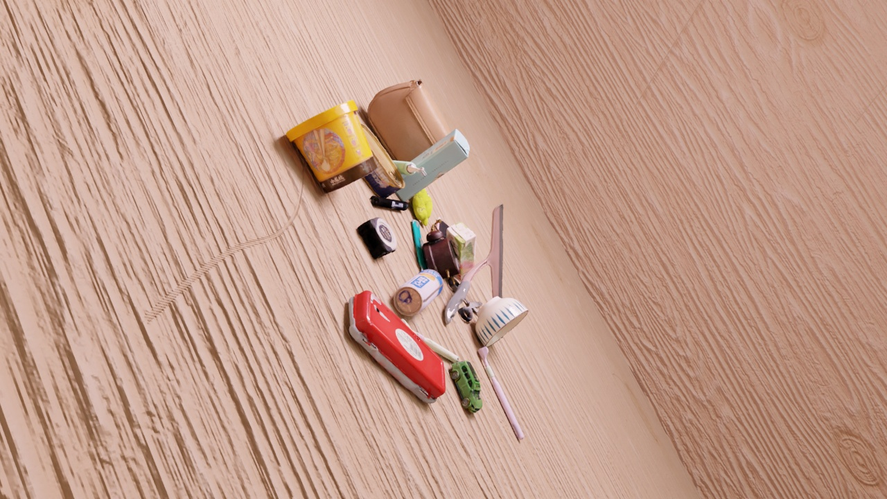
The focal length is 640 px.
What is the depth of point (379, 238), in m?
1.06
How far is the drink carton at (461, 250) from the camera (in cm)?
131.0
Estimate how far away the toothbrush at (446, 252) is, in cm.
142.0
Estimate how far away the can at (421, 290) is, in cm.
108.1
